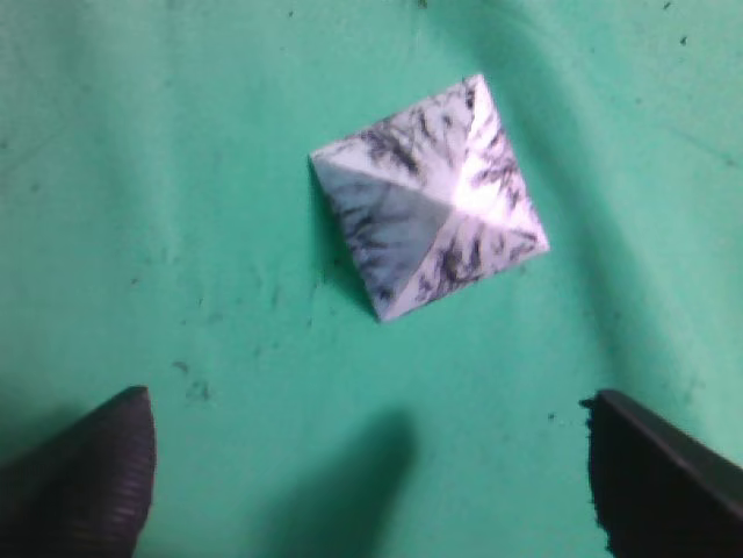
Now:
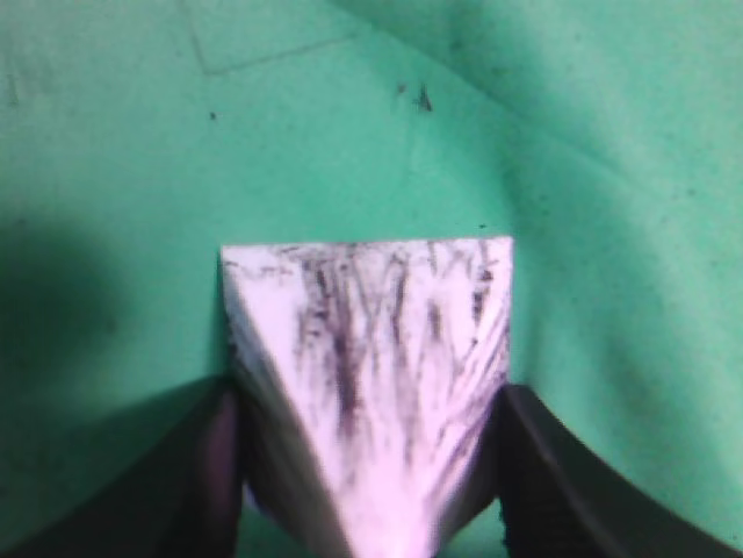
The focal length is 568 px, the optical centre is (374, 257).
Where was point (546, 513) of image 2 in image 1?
on the gripper
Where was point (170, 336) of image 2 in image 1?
[278, 167]
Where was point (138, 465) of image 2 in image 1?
on the gripper
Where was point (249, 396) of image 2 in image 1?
on the gripper
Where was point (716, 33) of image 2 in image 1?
out of view
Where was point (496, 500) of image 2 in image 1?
on the gripper
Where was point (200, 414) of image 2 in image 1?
on the gripper
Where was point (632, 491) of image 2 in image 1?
on the gripper
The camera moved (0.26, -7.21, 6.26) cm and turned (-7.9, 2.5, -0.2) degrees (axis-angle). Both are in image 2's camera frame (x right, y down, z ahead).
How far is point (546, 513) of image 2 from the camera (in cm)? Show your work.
Match in image 1: it moves with the camera, so can't triangulate
Estimated depth ≈ 8.3 cm
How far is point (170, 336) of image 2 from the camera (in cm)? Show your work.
Match in image 1: (278, 167)
Lens distortion: small
Without the rotation = (278, 167) rotated by (7.9, -2.5, 0.2) degrees = (249, 83)
Parallax in y = 83 - 336 = -253 px
Pixels from centre = 83 - 257 = -174 px
Depth = (focal length × move down - pixels from centre × move ahead) / parallax = (568 × (-7.21) - (-174) × 6.26) / (-253) = (-4095.28 - (-1089.24)) / (-253) = -3006.04 / (-253) = 11.9 cm
